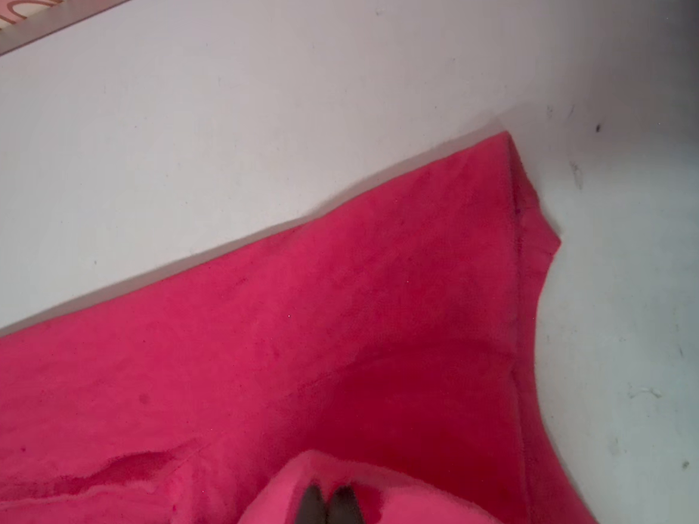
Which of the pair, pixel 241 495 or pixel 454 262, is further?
pixel 241 495

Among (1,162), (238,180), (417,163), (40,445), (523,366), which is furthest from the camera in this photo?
(1,162)

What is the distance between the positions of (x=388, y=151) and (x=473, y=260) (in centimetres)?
7.1

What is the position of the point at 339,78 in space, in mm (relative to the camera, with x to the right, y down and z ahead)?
(-6, -97, 231)

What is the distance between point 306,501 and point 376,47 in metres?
0.213

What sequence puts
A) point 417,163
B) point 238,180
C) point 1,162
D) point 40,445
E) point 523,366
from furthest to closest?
point 1,162 > point 40,445 > point 238,180 > point 417,163 > point 523,366

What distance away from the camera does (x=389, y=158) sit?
220 millimetres

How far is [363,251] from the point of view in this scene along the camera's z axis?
0.716 feet

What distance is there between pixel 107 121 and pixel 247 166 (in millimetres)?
123

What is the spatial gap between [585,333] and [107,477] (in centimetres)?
30.2

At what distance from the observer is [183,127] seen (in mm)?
260

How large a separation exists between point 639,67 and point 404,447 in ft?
0.653

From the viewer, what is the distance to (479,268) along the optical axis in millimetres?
199

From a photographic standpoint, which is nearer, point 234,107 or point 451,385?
point 451,385

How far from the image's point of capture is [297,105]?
0.237 metres

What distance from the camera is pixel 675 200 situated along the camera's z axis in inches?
7.10

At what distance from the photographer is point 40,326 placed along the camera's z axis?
0.931 ft

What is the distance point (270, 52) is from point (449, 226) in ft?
0.482

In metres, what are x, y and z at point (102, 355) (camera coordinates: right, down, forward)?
(-0.171, 0.061, 0.267)

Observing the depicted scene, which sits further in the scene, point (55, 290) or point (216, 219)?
point (55, 290)

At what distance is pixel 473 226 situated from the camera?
0.197 meters

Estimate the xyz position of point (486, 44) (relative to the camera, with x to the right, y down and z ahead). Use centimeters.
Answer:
(6.8, -10.1, 20.8)

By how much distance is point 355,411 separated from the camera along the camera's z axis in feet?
0.713
